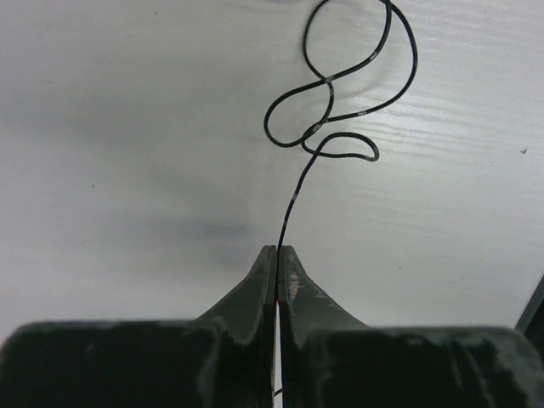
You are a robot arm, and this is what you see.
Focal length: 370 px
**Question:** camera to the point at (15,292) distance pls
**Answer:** 19.1 cm

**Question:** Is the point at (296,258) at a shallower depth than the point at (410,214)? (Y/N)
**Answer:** Y

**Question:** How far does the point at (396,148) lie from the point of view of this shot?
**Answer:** 14.3 cm

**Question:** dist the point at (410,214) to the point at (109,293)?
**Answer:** 15.0 cm

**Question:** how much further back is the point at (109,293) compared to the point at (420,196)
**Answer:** 3.6 cm

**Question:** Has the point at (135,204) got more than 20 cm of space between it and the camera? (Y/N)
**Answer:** N

